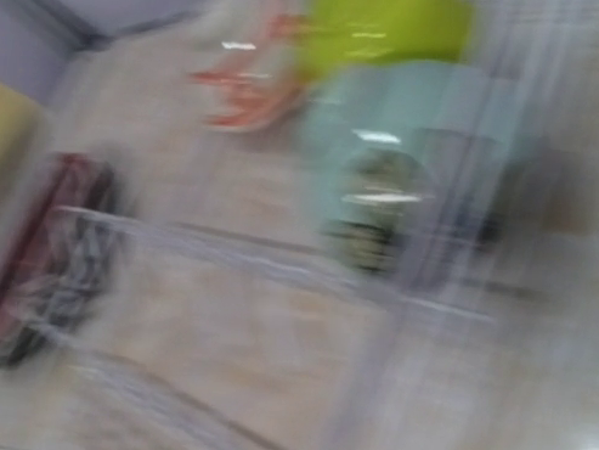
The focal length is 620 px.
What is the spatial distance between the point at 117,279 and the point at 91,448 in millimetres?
141

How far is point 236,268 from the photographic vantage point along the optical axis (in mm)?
412

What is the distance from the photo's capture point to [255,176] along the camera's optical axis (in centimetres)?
44.6

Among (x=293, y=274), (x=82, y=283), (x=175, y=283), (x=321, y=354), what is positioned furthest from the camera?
(x=82, y=283)

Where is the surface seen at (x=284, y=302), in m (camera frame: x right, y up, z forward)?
(-0.009, -0.046, 0.370)

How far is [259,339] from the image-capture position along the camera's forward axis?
0.368 meters

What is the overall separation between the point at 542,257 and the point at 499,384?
0.063 meters

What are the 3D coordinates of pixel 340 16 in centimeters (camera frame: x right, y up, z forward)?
(2.4, 11.7, 34.1)

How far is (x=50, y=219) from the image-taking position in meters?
0.517

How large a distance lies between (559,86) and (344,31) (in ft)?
0.395

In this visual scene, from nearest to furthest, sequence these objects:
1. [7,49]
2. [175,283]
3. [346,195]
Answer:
1. [346,195]
2. [175,283]
3. [7,49]

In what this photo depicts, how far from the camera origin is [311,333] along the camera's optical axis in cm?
34.5

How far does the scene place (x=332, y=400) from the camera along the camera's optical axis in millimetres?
315

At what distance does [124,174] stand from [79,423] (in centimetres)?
24.3

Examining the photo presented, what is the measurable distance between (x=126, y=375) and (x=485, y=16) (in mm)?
347

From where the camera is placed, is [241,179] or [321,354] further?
[241,179]

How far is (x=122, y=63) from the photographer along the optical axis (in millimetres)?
723

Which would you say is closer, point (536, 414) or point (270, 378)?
point (536, 414)

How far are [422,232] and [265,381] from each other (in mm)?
157

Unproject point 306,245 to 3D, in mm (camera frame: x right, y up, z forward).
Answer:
(4, -12, 381)

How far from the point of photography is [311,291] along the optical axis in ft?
1.184

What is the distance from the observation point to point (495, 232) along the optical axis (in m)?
0.303

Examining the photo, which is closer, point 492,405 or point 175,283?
point 492,405
